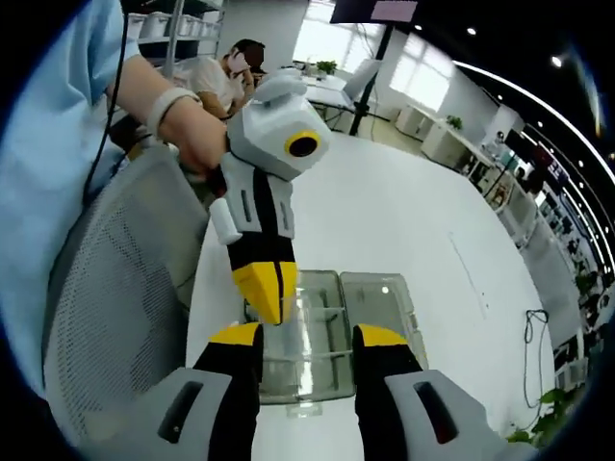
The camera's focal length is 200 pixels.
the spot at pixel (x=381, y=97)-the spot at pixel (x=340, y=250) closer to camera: the spot at pixel (x=340, y=250)
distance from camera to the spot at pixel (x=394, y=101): 376 cm
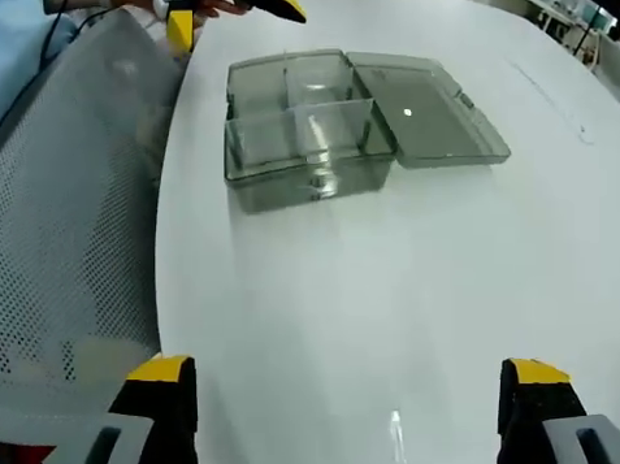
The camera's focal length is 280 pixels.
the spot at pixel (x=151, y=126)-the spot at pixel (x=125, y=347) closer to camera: the spot at pixel (x=125, y=347)
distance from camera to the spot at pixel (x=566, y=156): 23 cm
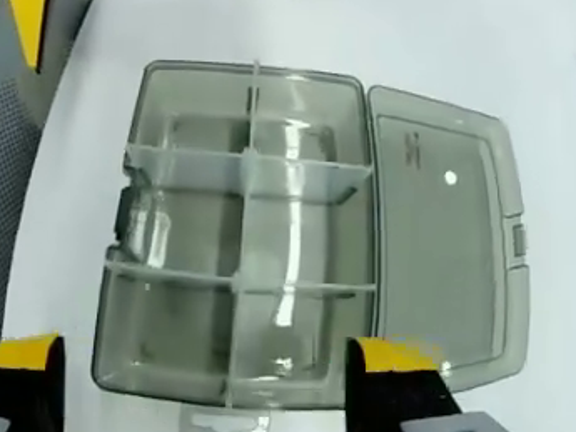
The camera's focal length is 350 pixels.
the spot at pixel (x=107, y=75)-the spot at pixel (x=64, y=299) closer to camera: the spot at pixel (x=64, y=299)
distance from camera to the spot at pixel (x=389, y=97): 19 cm
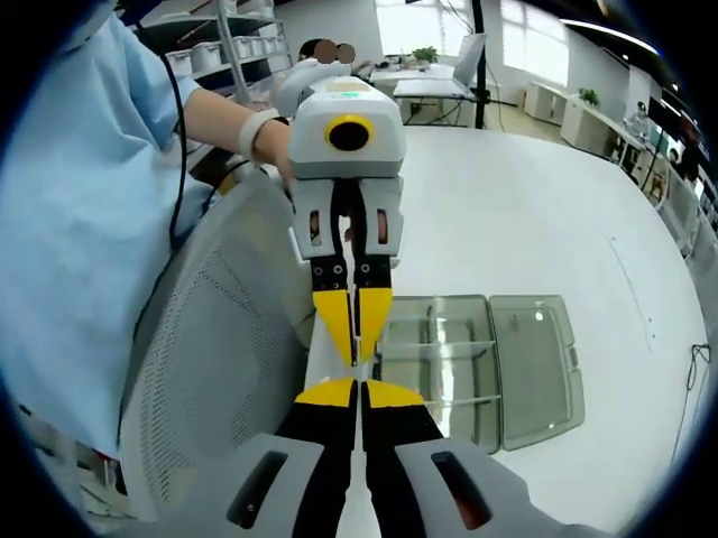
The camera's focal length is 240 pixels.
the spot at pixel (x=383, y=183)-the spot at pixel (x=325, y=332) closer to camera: the spot at pixel (x=383, y=183)
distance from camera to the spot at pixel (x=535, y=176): 42 cm
